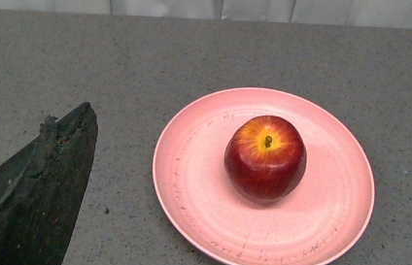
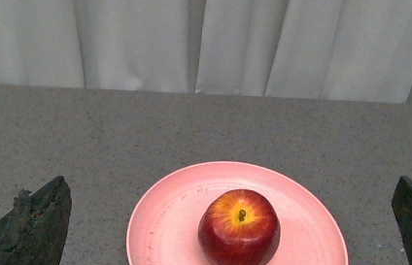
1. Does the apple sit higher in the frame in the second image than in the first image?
no
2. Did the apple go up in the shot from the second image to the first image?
yes
